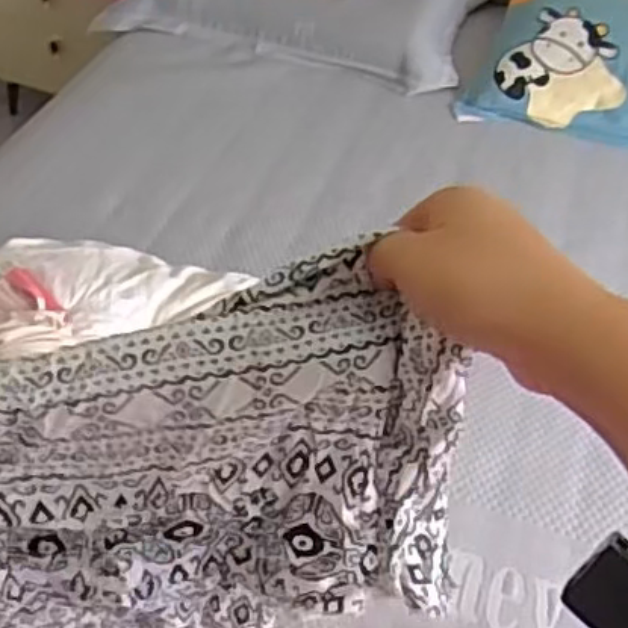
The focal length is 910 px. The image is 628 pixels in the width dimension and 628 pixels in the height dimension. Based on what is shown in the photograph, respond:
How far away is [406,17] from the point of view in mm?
1739

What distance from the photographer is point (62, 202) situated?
1434 mm

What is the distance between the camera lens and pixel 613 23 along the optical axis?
1.700m

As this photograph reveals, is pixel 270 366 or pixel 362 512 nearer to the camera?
pixel 270 366

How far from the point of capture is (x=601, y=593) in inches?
12.44

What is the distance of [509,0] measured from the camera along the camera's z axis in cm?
185.7

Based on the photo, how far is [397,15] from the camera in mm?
1749

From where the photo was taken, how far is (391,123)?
161.1 cm

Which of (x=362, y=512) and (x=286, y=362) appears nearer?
(x=286, y=362)

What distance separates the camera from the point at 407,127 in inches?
62.74

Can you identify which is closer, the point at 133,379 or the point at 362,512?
the point at 133,379

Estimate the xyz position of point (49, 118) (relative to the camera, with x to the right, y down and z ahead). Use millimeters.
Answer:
(-466, -344, 1582)

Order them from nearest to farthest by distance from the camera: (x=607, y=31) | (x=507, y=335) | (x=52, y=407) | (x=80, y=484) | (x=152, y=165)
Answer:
1. (x=507, y=335)
2. (x=52, y=407)
3. (x=80, y=484)
4. (x=152, y=165)
5. (x=607, y=31)

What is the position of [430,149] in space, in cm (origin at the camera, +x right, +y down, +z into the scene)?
(19.2, -27.3, 150.8)

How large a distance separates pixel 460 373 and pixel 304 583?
13.6 centimetres

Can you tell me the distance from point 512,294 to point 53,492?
0.727 feet

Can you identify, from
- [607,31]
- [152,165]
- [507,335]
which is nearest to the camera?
[507,335]

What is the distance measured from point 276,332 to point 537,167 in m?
1.240

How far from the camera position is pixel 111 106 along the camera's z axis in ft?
5.245

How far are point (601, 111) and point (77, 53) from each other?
1236 millimetres

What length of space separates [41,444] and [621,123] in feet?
4.697

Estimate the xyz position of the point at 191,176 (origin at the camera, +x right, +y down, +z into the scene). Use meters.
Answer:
(-0.205, -0.230, 1.512)

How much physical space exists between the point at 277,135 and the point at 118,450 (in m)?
1.260
